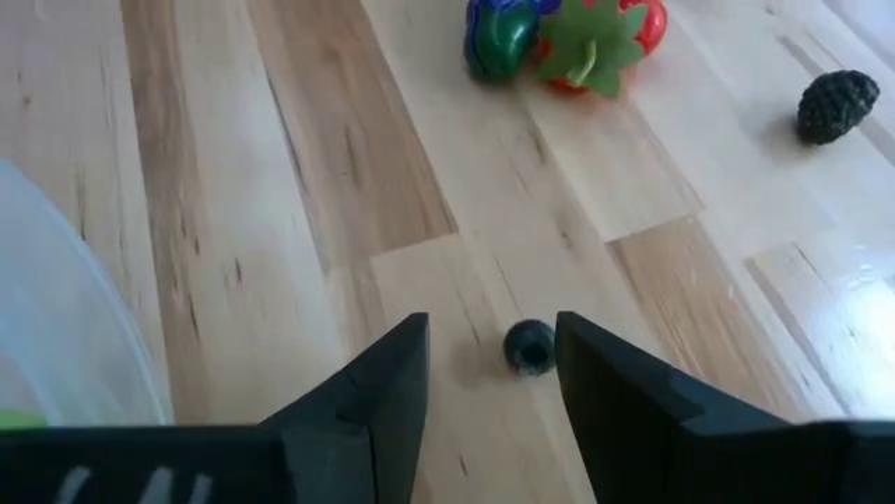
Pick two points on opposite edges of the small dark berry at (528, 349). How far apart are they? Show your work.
Actual span ~ 1.5 cm
Edges: (528, 319), (528, 375)
Span in the image = 375 - 319 = 56 px
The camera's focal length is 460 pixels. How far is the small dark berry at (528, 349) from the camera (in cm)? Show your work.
Depth = focal length * actual span / span in the image = 460 * 1.5 / 56 = 12.3 cm
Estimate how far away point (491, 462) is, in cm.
11.8
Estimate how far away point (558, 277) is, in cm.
14.3
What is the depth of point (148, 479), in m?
0.036
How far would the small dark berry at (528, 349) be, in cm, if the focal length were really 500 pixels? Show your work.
Depth = focal length * actual span / span in the image = 500 * 1.5 / 56 = 13.4 cm
